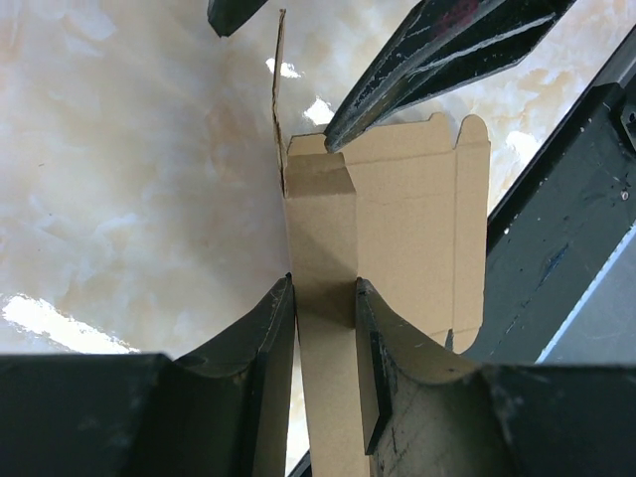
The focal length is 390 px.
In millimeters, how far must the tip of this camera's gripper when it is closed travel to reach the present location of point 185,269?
93

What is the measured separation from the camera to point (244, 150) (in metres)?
0.204

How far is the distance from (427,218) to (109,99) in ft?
0.612

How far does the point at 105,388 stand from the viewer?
0.033m

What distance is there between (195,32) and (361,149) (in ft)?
0.338

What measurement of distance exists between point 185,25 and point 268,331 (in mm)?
159

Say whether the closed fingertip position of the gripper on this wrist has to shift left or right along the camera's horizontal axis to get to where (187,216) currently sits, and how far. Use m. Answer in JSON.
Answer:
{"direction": "left", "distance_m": 0.071}

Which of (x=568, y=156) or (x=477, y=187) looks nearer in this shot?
(x=477, y=187)

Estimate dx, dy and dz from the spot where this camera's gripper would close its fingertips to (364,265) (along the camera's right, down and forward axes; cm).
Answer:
(2.4, -0.3, 9.1)

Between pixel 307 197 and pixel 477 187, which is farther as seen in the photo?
pixel 477 187

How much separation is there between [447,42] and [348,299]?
0.086m

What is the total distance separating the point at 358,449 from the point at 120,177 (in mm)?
163

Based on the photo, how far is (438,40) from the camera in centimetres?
10.3

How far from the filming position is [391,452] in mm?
73

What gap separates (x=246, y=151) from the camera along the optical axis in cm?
20.5

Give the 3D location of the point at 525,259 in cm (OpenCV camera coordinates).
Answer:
(15.9, 1.6, 30.3)

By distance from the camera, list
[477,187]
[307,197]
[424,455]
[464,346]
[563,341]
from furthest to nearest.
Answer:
[563,341], [464,346], [477,187], [307,197], [424,455]

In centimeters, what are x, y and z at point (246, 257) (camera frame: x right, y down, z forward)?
(-4.3, 1.0, 21.8)

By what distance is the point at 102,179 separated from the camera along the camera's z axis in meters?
0.181

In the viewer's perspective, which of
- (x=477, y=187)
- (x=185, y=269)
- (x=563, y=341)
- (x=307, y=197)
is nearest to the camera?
(x=307, y=197)

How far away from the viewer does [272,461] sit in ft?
0.281

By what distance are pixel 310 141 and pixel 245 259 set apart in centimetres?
7.4

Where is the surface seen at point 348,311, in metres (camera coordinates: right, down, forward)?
(0.009, 0.026, 0.140)

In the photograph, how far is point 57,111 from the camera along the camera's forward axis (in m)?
0.169

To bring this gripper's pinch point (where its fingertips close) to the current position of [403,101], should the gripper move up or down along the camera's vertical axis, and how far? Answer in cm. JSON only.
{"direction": "up", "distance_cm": 6.8}

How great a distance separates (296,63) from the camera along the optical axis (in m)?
0.205

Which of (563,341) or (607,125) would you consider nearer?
(607,125)
